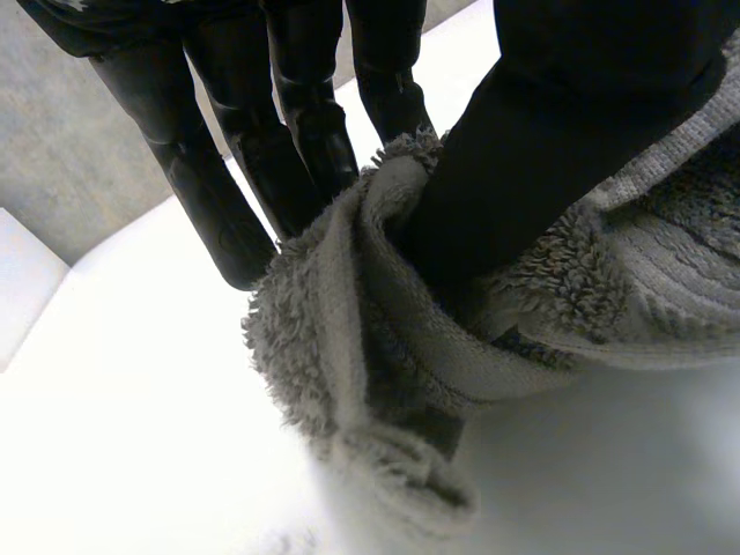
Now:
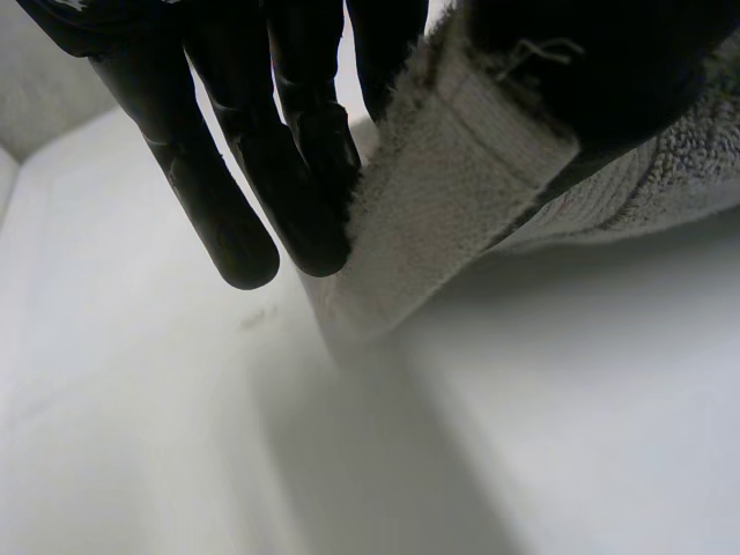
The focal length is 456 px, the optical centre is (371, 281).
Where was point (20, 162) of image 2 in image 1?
[71, 264]
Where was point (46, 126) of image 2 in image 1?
[98, 224]
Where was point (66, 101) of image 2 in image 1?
[118, 195]
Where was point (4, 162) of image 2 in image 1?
[54, 264]
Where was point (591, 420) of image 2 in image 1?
out of view
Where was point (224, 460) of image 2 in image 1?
out of view
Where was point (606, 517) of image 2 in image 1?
out of view
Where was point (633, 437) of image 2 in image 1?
out of view
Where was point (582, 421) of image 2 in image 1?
out of view
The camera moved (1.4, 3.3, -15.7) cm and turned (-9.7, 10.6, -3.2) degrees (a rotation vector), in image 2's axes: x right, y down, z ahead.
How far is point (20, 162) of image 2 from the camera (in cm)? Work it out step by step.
In image 1: (71, 264)
Lens distortion: small
Corrected for the turn = (71, 264) rotated by (9.7, -10.6, 3.2) degrees = (-75, 153)
Disparity in x = -75 − 20 = -95 px
Pixels from centre = -75 − 371 = -446 px
Depth = (focal length × move right − pixels from centre × move ahead) / disparity = (456 × 1.4 − (-446) × (-15.7)) / (-95) = (638.4 − 7002.2) / (-95) = -6363.8 / (-95) = 67.0 cm
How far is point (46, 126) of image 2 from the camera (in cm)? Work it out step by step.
In image 1: (98, 224)
Lens distortion: small
Corrected for the turn = (98, 224) rotated by (9.7, -10.6, 3.2) degrees = (-42, 107)
Disparity in x = -42 − 46 = -88 px
Pixels from centre = -42 − 371 = -413 px
Depth = (focal length × move right − pixels from centre × move ahead) / disparity = (456 × 1.4 − (-413) × (-15.7)) / (-88) = (638.4 − 6484.1) / (-88) = -5845.7 / (-88) = 66.4 cm
